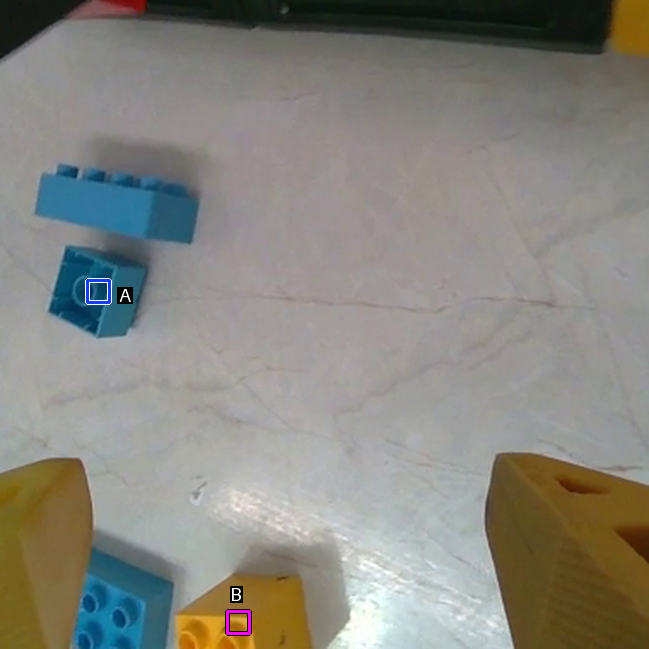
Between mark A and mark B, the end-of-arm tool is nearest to mark B.
